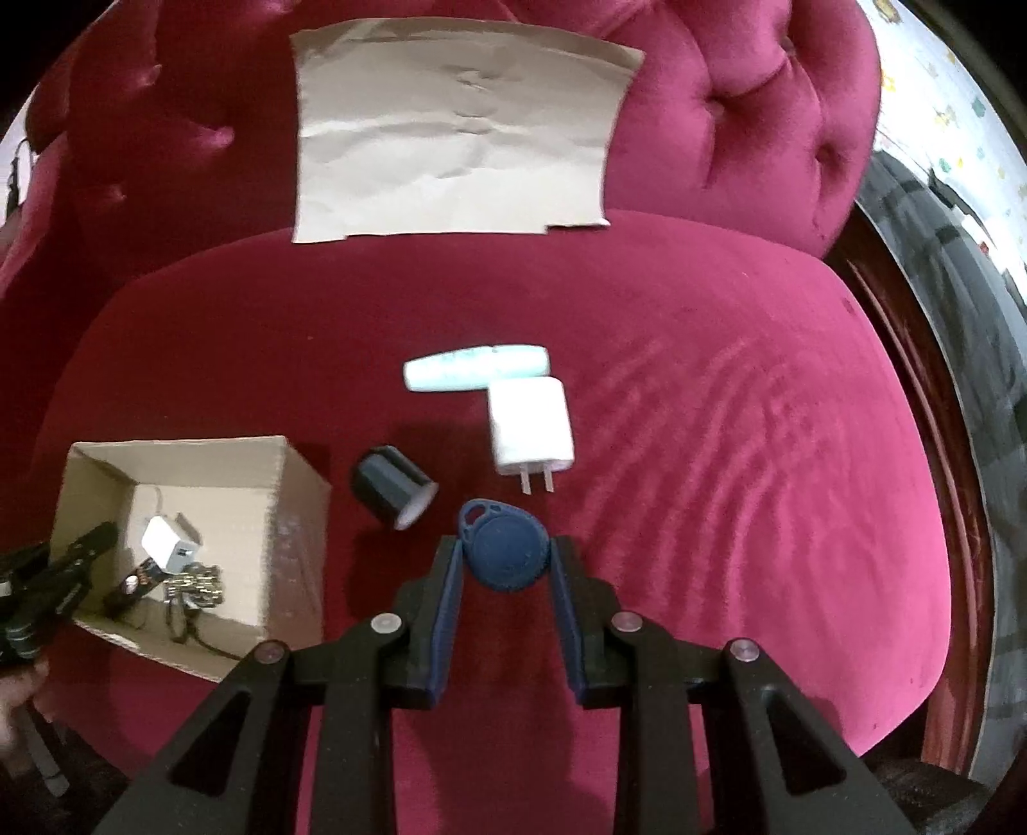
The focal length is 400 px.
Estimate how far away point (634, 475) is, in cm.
23.7
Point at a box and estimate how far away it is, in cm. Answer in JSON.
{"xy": [251, 500], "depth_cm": 21.3}
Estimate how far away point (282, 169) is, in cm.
29.0
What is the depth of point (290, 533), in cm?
16.2
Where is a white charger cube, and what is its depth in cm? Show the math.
Pixel: (529, 419)
Edge pixels: (526, 377), (535, 473)
Size in the image = √((535 - 526)² + (473 - 377)²) = 96 px
Physical size ≈ 5.6 cm
Depth = focal length × physical size / size in the image = 400 × 5.6 / 96 = 23.3 cm
